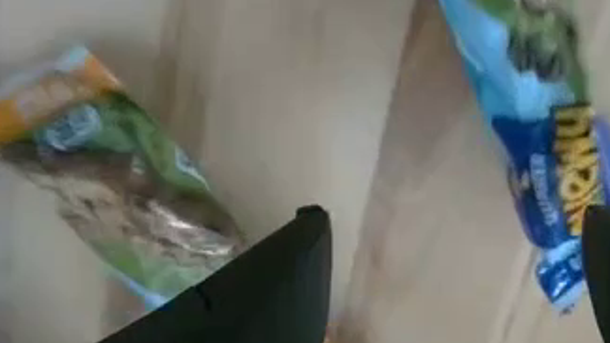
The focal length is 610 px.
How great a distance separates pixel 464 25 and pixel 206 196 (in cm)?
7.5

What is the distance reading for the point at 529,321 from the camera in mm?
170

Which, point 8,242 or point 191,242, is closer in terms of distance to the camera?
point 191,242

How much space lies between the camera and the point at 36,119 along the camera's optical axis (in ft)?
0.47

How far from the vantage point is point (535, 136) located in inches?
4.98

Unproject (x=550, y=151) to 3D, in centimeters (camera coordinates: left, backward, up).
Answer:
(-5.3, -12.7, 0.4)

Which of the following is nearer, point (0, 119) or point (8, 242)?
point (0, 119)

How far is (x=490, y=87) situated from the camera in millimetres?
128

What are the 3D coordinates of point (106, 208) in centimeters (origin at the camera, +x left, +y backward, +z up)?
(4.2, -14.5, -0.8)

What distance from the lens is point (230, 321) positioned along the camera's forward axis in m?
0.07

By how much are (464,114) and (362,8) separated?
0.118 feet

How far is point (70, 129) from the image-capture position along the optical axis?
14.2 centimetres

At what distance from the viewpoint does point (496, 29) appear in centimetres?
11.9

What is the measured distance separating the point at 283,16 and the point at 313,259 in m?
0.07

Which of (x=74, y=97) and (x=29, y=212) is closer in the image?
(x=74, y=97)

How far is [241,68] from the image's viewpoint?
15.3cm

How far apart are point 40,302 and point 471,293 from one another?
12.0 centimetres
